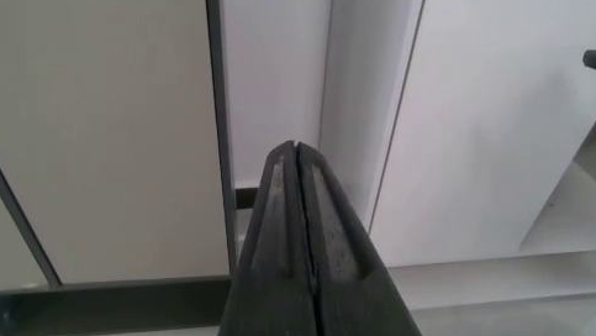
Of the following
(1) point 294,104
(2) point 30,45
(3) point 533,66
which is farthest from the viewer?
(1) point 294,104

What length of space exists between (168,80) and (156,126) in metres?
0.05

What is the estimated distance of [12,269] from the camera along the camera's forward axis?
48.8 cm

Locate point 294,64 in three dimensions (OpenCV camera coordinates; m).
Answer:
(-0.008, -0.168, 0.662)

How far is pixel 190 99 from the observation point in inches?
15.15

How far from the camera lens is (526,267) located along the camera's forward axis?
76.3 centimetres

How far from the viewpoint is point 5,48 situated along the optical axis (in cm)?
32.6

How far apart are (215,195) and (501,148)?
0.34m

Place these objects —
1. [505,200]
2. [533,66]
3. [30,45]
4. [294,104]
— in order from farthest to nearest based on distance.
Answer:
[294,104] > [505,200] > [533,66] > [30,45]

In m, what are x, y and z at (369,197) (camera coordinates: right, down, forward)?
(0.088, 0.037, 0.513)

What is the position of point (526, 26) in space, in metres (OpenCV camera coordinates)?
(0.216, -0.135, 0.403)

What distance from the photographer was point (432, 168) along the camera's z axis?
501 mm

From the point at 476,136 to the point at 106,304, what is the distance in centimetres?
54.9

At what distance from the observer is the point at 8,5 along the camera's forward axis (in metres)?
0.31

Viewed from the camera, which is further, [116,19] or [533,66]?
[533,66]

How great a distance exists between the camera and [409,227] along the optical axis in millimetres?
566

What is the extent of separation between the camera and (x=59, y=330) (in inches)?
23.07

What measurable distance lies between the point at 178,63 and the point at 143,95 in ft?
0.16

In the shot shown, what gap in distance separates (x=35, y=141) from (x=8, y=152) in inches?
1.32

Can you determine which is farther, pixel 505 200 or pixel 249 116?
pixel 249 116

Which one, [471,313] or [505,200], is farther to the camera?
[471,313]

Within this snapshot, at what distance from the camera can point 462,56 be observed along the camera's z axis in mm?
412

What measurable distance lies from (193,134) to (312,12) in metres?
0.31
